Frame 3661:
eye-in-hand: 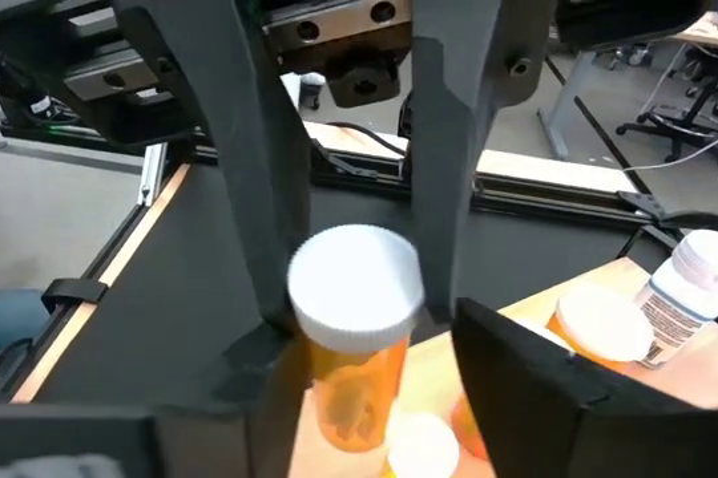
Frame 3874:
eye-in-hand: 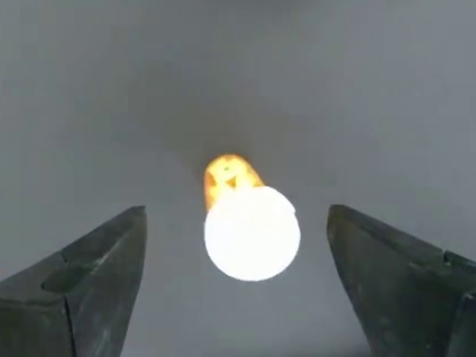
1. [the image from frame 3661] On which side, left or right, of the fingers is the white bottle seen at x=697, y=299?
right
